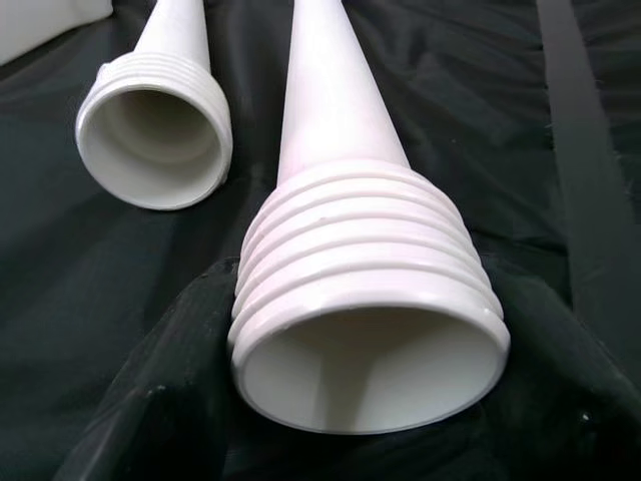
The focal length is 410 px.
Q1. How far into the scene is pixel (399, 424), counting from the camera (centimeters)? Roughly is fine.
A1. Looks like 8 cm.

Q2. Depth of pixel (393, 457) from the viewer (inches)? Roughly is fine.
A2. The depth is 4 in.

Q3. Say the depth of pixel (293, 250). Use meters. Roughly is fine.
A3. That's 0.06 m.

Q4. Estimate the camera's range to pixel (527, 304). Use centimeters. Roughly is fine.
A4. 7 cm or so.

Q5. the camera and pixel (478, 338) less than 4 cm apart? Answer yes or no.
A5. No

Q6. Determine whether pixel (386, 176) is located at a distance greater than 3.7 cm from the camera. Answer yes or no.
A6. Yes

